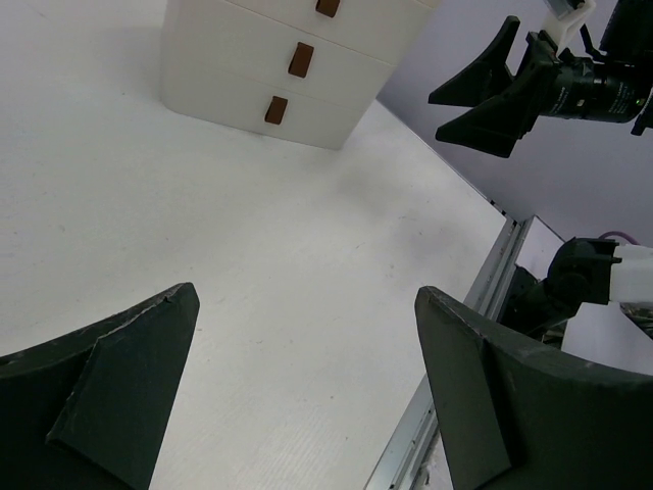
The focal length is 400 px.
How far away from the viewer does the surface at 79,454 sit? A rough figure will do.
3 in
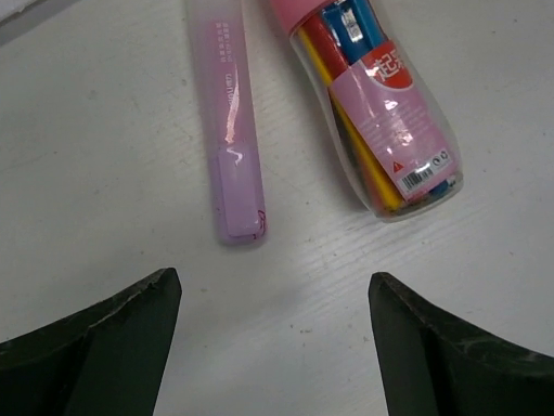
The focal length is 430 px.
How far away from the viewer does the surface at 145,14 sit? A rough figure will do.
8 in
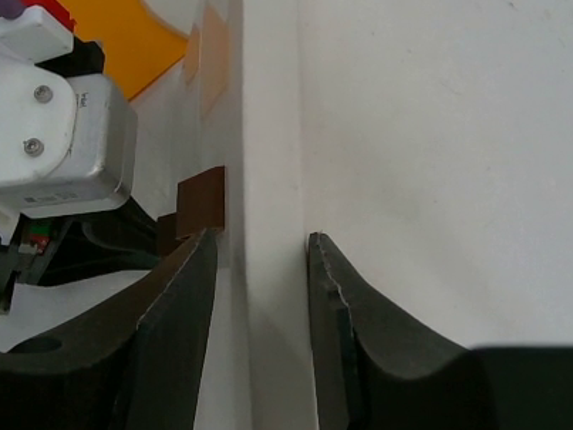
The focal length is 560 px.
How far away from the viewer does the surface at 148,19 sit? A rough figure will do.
15 in
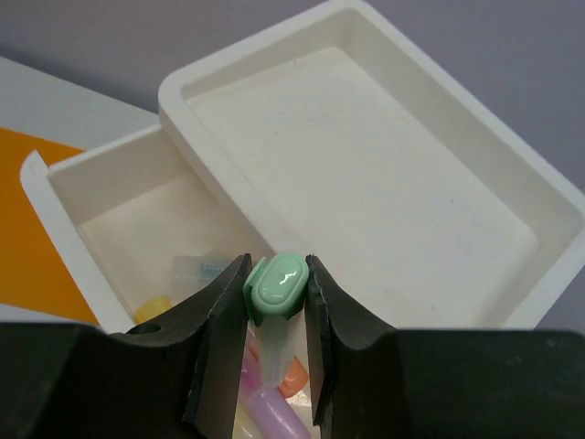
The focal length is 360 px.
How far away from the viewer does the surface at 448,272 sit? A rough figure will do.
9 in
